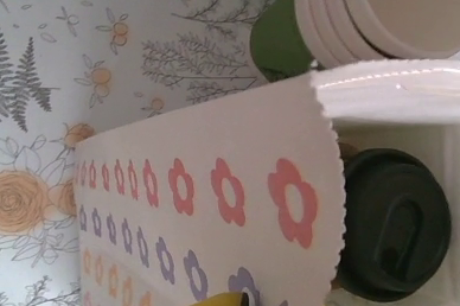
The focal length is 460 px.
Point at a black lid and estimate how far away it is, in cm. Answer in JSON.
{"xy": [398, 224], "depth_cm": 25.3}
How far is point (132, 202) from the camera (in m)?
0.172
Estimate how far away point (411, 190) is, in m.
0.253
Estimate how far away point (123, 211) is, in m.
0.186
